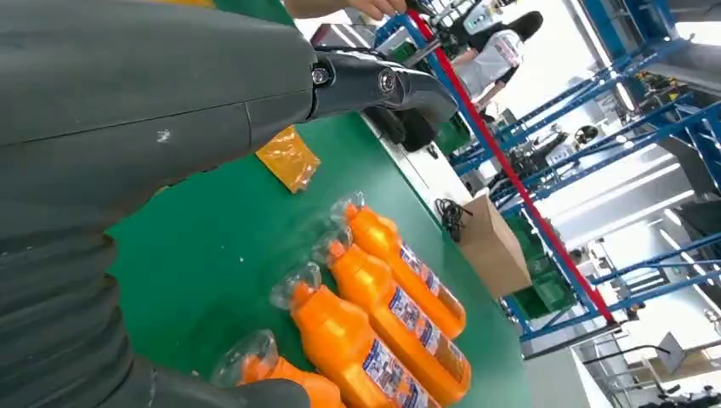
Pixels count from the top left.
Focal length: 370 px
[request] Which one is more distant from the lens: the spot at (173,361) or the spot at (467,19)?
[reply] spot at (467,19)
